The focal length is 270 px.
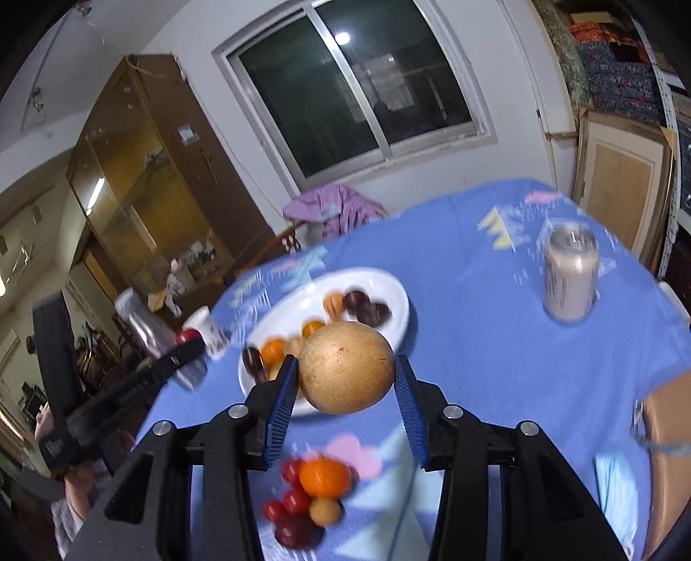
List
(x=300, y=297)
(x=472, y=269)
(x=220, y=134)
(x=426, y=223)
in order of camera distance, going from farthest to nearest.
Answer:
(x=220, y=134) → (x=426, y=223) → (x=300, y=297) → (x=472, y=269)

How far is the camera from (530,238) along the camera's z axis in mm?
333

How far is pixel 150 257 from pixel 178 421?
5.329 feet

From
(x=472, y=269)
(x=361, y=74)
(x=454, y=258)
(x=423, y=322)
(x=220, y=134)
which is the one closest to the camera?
(x=423, y=322)

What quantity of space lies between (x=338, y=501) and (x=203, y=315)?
416 millimetres

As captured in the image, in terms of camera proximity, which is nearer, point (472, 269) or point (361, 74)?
point (472, 269)

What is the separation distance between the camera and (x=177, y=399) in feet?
1.350

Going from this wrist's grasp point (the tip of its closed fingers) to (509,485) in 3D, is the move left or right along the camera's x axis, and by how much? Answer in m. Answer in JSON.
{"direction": "right", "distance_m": 0.045}

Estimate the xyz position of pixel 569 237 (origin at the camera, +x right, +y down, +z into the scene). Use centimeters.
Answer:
(21.5, -5.5, 18.6)

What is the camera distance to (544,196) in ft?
1.247

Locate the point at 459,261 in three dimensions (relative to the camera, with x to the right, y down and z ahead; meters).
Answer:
(0.171, -0.051, 0.380)

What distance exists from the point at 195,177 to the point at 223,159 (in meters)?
0.278

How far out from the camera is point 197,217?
1.126 m

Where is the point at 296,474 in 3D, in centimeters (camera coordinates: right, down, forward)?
(-4.8, 16.8, 20.4)

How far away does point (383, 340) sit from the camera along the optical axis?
119mm

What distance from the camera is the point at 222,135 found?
121.3 cm

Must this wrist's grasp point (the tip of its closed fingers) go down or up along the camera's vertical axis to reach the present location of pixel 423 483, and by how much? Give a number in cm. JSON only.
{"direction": "down", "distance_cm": 12.2}

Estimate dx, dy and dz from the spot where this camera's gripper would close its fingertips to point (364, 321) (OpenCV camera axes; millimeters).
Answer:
(20, -2, 208)

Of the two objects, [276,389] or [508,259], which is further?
[508,259]

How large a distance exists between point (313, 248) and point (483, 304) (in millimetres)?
455

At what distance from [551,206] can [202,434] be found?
54.4 centimetres

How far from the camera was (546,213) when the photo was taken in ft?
1.148

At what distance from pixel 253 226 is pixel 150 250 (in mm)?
817

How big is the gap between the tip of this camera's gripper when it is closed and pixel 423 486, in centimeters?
14.5

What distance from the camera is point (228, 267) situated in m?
1.185

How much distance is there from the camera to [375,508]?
0.172 meters

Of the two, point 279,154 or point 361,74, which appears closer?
point 361,74
